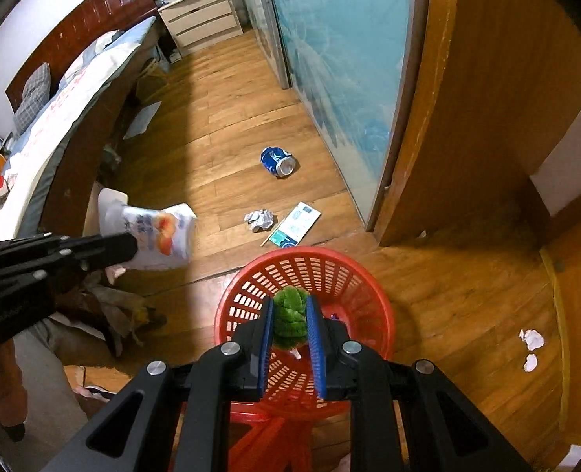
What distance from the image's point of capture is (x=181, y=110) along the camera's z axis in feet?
3.278

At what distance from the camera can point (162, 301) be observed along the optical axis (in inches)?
25.43

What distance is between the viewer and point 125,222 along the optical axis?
13.0cm

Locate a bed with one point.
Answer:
[53, 131]

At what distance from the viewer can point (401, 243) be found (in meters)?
0.602

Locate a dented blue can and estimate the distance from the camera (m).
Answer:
[279,162], 0.698 m

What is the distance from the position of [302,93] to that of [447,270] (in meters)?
0.755

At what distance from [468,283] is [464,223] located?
0.180 meters

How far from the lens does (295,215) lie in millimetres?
678

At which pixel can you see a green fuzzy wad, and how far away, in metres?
[290, 319], 0.119 metres

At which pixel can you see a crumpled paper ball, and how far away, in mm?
[259, 220], 660 mm

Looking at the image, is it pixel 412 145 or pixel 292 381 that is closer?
pixel 412 145

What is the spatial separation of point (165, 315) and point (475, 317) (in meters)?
0.894

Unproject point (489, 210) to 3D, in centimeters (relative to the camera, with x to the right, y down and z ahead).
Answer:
(64.3, -8.8, 58.1)

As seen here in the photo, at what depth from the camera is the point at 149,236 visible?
0.448 feet

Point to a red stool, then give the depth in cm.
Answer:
[273,438], 30.0 cm

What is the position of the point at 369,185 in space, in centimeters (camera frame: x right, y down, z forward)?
(17.0, -11.1, 49.7)

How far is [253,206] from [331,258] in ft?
1.323

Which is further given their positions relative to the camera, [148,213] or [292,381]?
[292,381]

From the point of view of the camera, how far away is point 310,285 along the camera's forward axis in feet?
1.700

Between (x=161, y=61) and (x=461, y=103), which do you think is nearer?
(x=461, y=103)

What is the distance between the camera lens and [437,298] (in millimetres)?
530

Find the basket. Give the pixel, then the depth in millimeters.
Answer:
(327,257), 372 millimeters
